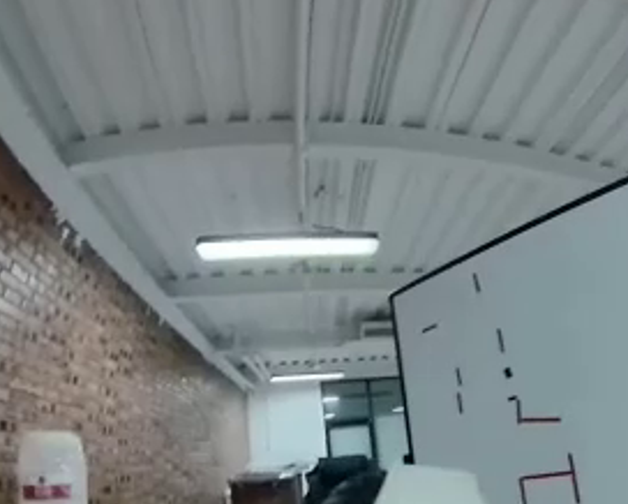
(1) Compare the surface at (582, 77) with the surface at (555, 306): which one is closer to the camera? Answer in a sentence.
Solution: Pretty sure it's the surface at (555, 306).
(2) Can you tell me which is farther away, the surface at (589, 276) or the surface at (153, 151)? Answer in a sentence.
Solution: That's the surface at (153, 151).
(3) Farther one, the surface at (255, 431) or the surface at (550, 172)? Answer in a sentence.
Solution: The more distant is the surface at (255, 431).
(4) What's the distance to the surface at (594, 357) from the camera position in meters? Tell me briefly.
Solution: About 0.60 m from the camera.
